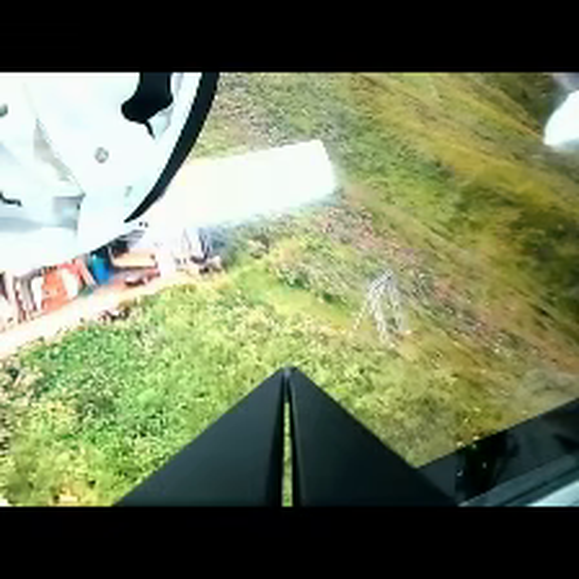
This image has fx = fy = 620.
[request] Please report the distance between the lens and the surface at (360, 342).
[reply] 526 millimetres
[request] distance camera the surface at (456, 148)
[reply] 595 millimetres
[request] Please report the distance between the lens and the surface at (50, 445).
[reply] 446 millimetres
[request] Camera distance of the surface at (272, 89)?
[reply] 557 millimetres
